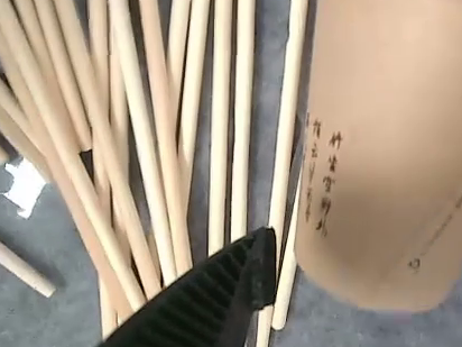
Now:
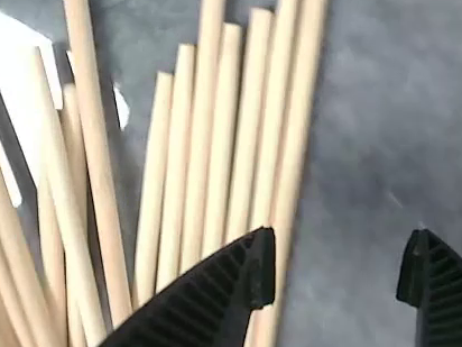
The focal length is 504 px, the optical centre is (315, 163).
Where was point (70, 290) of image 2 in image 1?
[114, 58]
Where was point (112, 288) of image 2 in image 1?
[151, 53]
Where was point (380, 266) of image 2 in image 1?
hidden
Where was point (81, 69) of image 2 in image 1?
out of view
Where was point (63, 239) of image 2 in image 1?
[108, 6]
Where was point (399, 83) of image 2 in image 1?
out of view
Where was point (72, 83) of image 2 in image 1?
out of view
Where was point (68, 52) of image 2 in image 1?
out of view
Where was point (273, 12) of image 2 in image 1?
out of view
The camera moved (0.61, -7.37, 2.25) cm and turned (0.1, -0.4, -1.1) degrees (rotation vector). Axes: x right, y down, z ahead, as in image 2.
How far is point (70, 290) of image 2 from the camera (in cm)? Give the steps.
In image 1: (114, 58)
Lens distortion: small
With the camera's turn undone = (114, 58) rotated by (-0.1, 0.4, 1.1) degrees = (120, 55)
Shift in y = 55 - 290 = -235 px
Pixels from centre = 55 - 163 = -108 px
Depth = (focal length · move down - pixels from centre · move ahead) / shift = (504 · (-7.37) - (-108) · 2.25) / (-235) = (-3714.48 - (-243)) / (-235) = -3471.48 / (-235) = 14.8 cm
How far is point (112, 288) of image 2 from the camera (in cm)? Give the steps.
In image 1: (151, 53)
Lens distortion: small
With the camera's turn undone = (151, 53) rotated by (-0.1, 0.4, 1.1) degrees = (157, 51)
Shift in y = 51 - 288 = -237 px
Pixels from centre = 51 - 163 = -112 px
Depth = (focal length · move down - pixels from centre · move ahead) / shift = (504 · (-7.37) - (-112) · 2.25) / (-237) = (-3714.48 - (-252)) / (-237) = -3462.48 / (-237) = 14.6 cm
